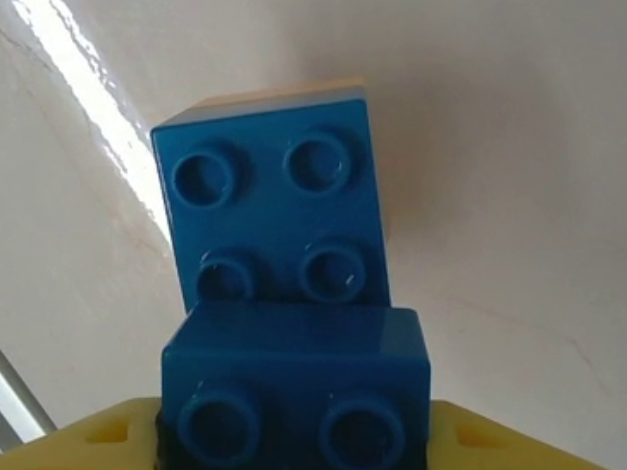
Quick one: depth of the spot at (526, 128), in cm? 16.7 centimetres
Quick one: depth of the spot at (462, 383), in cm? 19.0 centimetres
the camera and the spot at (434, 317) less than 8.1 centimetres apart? no
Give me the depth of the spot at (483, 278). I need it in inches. 7.1 inches
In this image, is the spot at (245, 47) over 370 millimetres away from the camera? no
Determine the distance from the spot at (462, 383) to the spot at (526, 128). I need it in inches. 2.8 inches
